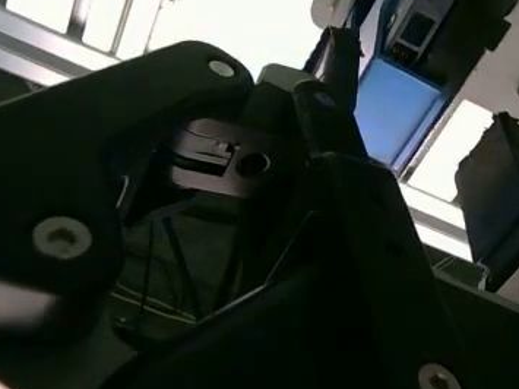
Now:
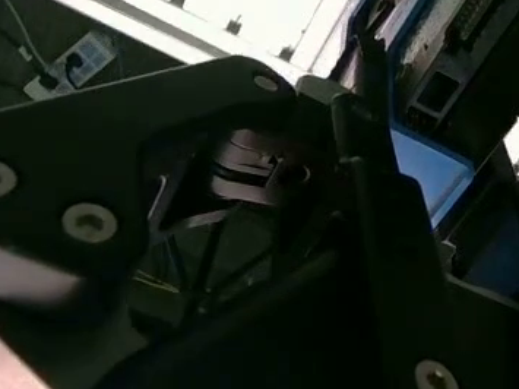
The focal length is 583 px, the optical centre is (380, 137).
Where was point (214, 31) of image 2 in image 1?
hidden
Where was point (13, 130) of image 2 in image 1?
on the gripper
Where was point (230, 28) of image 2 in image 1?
hidden
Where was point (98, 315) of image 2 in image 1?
on the gripper
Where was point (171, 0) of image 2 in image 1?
hidden
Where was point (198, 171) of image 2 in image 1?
on the gripper
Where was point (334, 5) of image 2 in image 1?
hidden
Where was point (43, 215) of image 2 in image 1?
on the gripper
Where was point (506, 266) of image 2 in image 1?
on the gripper
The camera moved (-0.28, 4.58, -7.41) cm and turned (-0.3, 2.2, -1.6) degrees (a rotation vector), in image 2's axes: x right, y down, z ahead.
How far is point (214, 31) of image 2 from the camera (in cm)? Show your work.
Match in image 1: hidden, so can't triangulate
Estimated depth ≈ 39.7 cm
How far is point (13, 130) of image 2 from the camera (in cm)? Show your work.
Match in image 1: it moves with the camera, so can't triangulate
Estimated depth ≈ 7.2 cm
